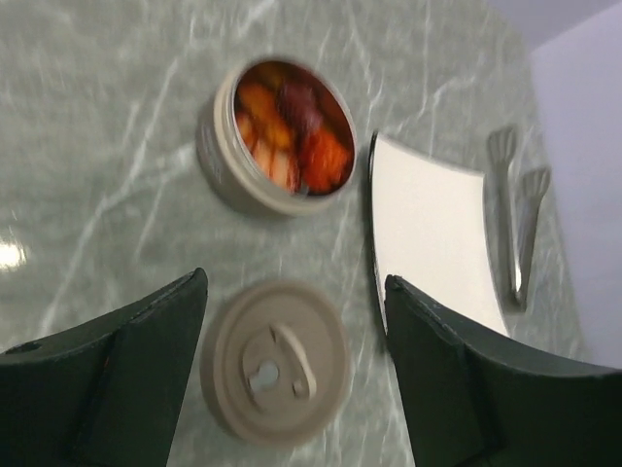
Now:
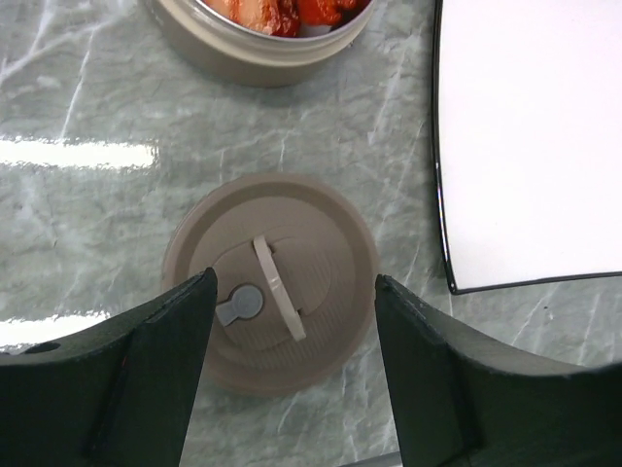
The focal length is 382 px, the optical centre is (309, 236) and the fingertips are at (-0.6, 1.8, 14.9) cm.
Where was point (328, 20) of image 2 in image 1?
[324, 189]
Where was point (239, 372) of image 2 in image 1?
[260, 431]
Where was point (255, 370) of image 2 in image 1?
[269, 430]
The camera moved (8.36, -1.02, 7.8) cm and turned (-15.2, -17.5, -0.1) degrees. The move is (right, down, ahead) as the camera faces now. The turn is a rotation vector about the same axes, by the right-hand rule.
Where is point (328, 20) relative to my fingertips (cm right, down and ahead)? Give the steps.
Match in image 1: (324, 189)
Lens distortion: small
With the camera's turn undone = (324, 189) rotated by (15.2, 17.5, 0.1) degrees = (453, 72)
Disparity in x = 453 - 328 = 125 px
Pixels from centre = 453 - 309 = 144 px
Depth = (focal length * move right - pixels from centre * move ahead) / disparity = (382 * 8.36 - 144 * 7.8) / 125 = (3193.52 - 1123.2) / 125 = 2070.32 / 125 = 16.6 cm
Right of the camera = (x - centre x) * depth / focal length = (328 - 309) * 16.6 / 382 = 0.8 cm
Down from the camera = (y - centre y) * depth / focal length = (20 - 236) * 16.6 / 382 = -9.4 cm
From the fingertips = (right, down, depth) - fingertips = (0.8, -9.4, 16.6) - (-0.6, 1.8, 14.9) = (1.4, -11.2, 1.7) cm
Between the fingers? no
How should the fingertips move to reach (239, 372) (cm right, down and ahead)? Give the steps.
Match in image 1: (260, 431)
Lens distortion: small
With the camera's turn undone = (260, 431) rotated by (15.2, 17.5, 0.1) degrees = (377, 317)
Disparity in x = 377 - 239 = 138 px
Pixels from centre = 377 - 309 = 68 px
Depth = (focal length * move right - pixels from centre * move ahead) / disparity = (382 * 8.36 - 68 * 7.8) / 138 = (3193.52 - 530.4) / 138 = 2663.12 / 138 = 19.3 cm
Right of the camera = (x - centre x) * depth / focal length = (239 - 309) * 19.3 / 382 = -3.5 cm
Down from the camera = (y - centre y) * depth / focal length = (372 - 236) * 19.3 / 382 = 6.9 cm
From the fingertips = (right, down, depth) - fingertips = (-3.5, 6.9, 19.3) - (-0.6, 1.8, 14.9) = (-2.9, 5.1, 4.4) cm
Between the fingers? no
